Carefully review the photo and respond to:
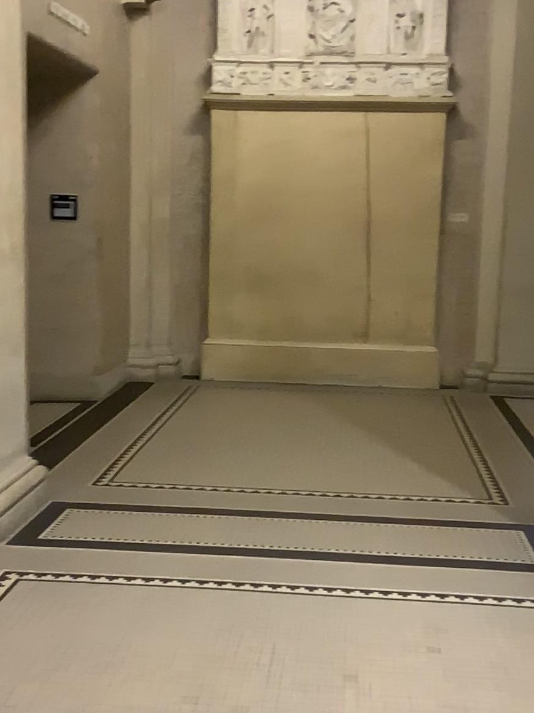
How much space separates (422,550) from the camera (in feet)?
15.5

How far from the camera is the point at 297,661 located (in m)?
3.55

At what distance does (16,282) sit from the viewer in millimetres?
4837

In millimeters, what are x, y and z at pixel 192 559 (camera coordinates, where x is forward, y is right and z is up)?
(4508, -343, -927)

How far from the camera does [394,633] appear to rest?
380cm

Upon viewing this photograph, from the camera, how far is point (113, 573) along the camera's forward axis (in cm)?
432

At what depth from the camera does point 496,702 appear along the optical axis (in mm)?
3277

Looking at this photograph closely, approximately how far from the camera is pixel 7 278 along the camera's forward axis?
15.7ft

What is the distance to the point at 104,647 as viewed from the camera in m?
3.61

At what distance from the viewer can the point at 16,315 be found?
4865 millimetres
